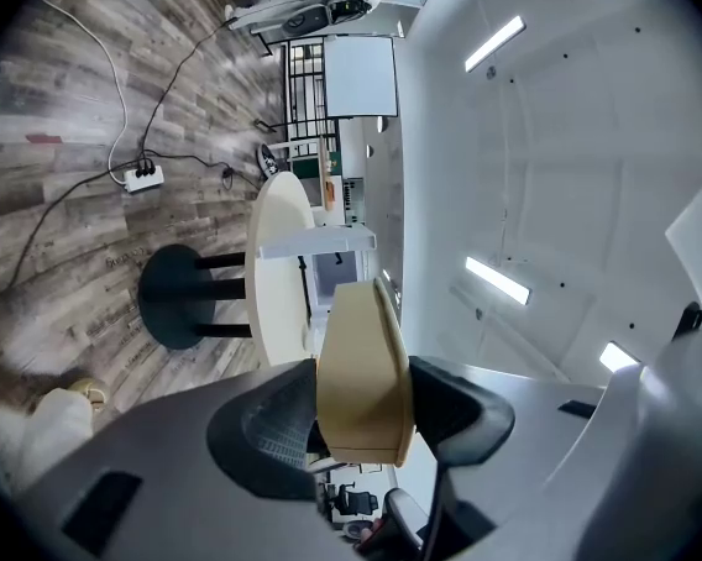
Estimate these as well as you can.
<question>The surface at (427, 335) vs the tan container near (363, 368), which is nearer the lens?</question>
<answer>tan container near (363, 368)</answer>
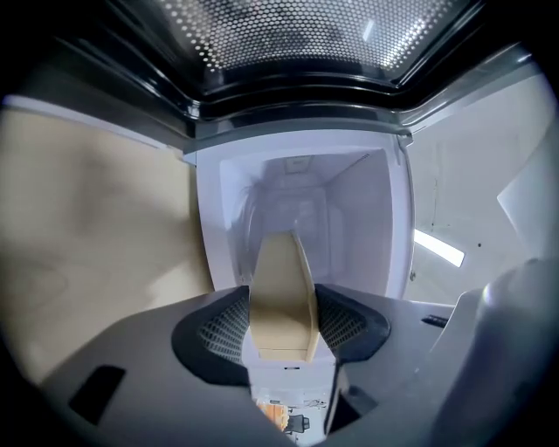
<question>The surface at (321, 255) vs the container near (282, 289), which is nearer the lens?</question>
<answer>container near (282, 289)</answer>
